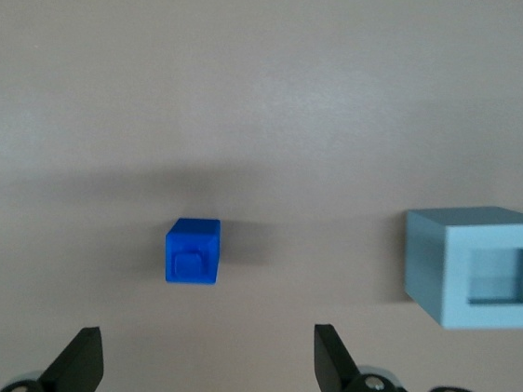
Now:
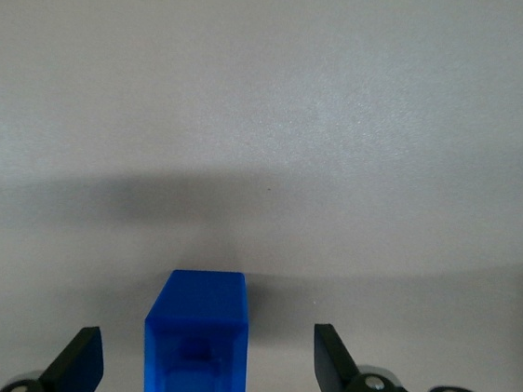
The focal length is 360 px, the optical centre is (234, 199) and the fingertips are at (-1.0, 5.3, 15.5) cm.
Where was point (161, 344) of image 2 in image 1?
[174, 246]
